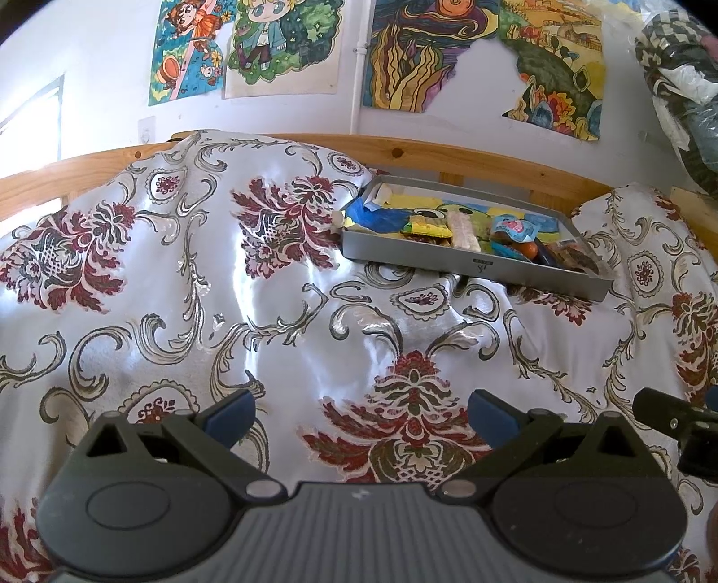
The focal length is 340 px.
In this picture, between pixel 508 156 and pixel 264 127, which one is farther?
pixel 264 127

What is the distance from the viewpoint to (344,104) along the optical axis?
582mm

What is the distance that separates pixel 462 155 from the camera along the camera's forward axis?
0.55m

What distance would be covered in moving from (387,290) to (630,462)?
338 millimetres

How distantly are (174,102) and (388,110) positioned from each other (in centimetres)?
52.4

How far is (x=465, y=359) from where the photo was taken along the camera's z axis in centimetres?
30.5

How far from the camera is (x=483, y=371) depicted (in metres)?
0.30

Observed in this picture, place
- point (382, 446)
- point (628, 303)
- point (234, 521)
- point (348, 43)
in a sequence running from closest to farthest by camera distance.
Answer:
point (234, 521), point (382, 446), point (628, 303), point (348, 43)

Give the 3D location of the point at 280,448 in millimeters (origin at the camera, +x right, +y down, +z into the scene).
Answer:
(-55, 91, 204)

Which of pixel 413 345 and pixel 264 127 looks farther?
pixel 264 127

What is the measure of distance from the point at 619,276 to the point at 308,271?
0.41 metres

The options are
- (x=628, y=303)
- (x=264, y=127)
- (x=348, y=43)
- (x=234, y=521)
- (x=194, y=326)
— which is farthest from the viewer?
(x=264, y=127)

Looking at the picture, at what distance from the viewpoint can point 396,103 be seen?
0.57 metres

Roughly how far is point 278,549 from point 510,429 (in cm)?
8.4

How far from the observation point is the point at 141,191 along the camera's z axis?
1.100 ft

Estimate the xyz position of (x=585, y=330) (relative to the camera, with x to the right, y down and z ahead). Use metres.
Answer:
(0.246, 0.021, 0.306)

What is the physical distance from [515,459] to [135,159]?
65.3 centimetres

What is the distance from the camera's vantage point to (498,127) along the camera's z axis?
564 mm

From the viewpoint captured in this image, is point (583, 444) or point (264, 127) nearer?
point (583, 444)

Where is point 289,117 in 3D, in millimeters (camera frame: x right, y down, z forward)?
(-155, -410, 606)

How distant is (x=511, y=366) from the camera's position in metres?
0.31

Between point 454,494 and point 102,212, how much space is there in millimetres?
413

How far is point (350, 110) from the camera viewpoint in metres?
0.59
